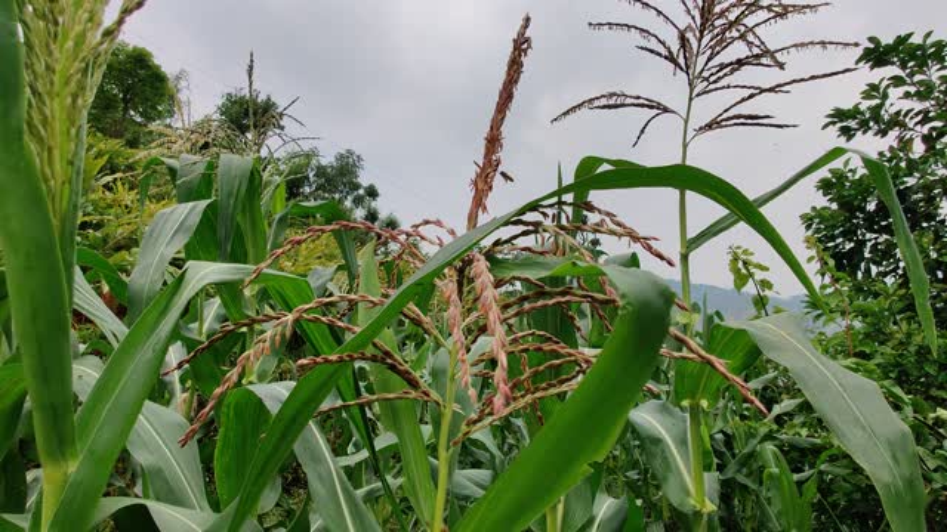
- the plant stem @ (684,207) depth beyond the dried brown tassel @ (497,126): 450mm
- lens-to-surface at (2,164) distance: 653mm
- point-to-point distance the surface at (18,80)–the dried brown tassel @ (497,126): 414mm
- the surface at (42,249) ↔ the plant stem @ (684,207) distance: 899mm
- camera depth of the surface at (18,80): 649mm
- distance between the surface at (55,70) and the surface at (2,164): 85mm
